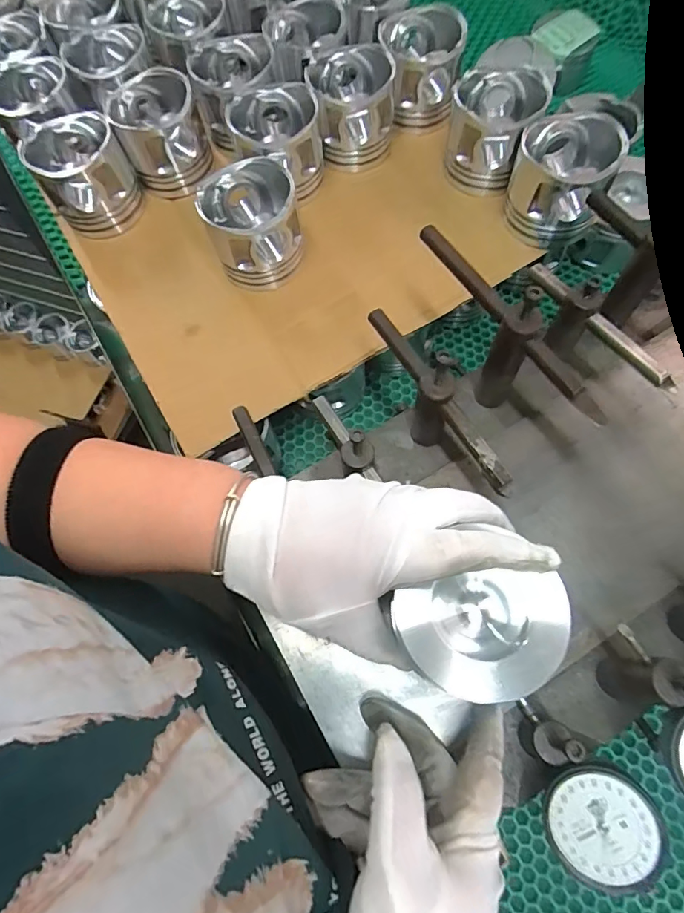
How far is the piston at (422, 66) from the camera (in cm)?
48.5
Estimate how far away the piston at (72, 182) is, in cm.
47.3
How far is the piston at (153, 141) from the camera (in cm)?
48.0
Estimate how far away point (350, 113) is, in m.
0.444
